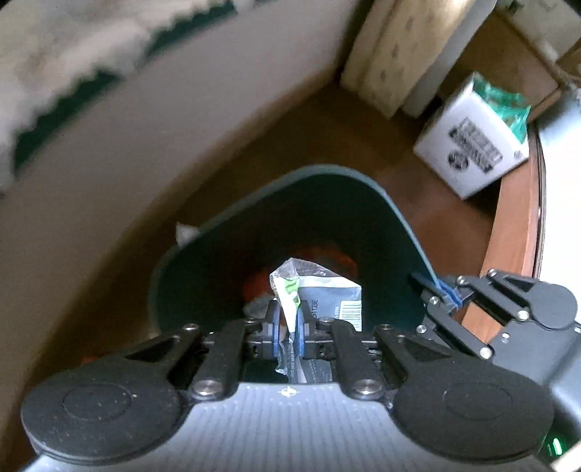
**Is the surface at x=467, y=105 at a shallower depth than the surface at x=451, y=81?**
Yes

**Along the viewing direction, how far away is the surface at x=438, y=397?**
4.9 centimetres

**Seen from the camera, which is farther off, the surface at x=405, y=65 or the surface at x=381, y=340?**
The surface at x=405, y=65

**From this vantage point, how far off is the surface at x=503, y=262?**
39.2 centimetres

**The surface at x=157, y=100 is how far from the camera?**
25.2 centimetres

**For the log: distance between the surface at x=157, y=100 and the surface at x=451, y=81?**
68.7 centimetres

